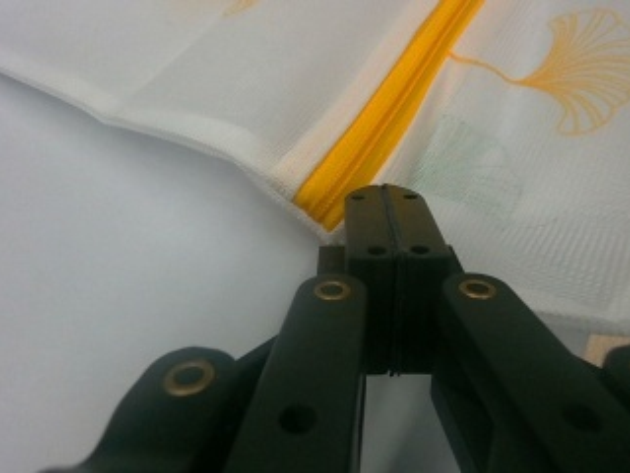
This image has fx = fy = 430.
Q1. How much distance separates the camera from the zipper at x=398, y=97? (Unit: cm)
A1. Estimated at 12.5cm.

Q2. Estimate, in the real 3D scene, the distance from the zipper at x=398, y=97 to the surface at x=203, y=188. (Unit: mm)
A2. Somewhere around 63mm.

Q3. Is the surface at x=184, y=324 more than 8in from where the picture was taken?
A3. No

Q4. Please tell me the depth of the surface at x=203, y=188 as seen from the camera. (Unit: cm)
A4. The camera is 12.4cm from the surface at x=203, y=188.

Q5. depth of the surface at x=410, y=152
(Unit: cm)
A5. The surface at x=410, y=152 sits about 11.9cm away.

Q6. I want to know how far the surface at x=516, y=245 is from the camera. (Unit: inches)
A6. The depth is 3.8in.

